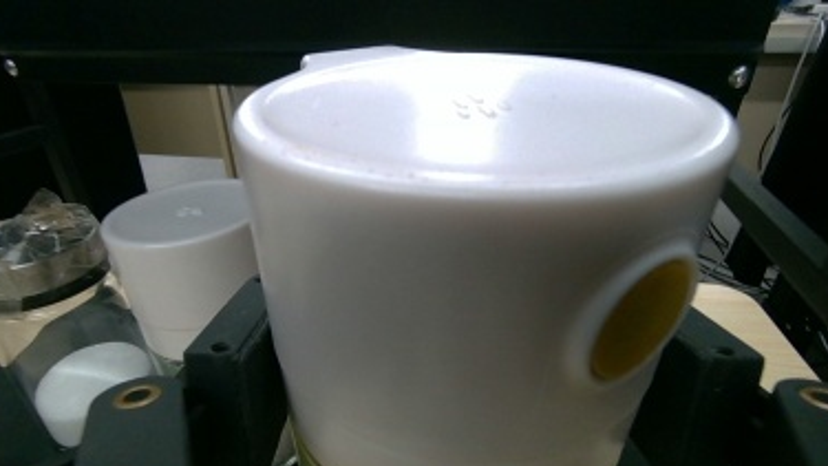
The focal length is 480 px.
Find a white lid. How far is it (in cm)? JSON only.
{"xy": [438, 120], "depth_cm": 4.8}
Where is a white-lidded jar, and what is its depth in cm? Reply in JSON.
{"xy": [484, 186], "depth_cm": 3.6}
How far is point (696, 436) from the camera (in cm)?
6.8
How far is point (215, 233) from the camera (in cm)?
15.7
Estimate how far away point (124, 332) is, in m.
0.233
